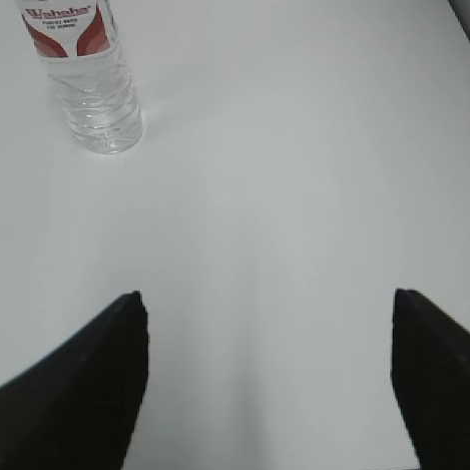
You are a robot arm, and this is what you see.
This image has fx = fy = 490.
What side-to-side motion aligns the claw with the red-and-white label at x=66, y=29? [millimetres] Left 134mm
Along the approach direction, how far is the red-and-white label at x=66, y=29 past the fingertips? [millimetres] 273mm
